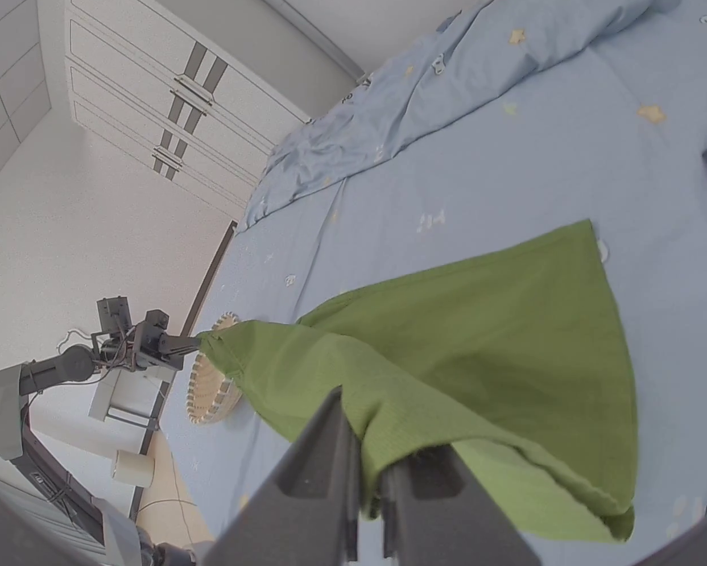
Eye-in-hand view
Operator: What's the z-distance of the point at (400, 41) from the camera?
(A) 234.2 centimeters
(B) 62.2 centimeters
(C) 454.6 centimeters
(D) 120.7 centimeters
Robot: D
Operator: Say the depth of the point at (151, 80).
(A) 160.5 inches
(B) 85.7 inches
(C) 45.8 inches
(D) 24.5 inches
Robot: C
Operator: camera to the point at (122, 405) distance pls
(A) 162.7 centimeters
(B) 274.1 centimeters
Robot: B
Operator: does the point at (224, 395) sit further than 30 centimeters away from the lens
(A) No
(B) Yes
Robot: B
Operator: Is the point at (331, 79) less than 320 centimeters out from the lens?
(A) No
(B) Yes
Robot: B
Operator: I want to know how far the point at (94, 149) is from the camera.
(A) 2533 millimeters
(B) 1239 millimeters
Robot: A
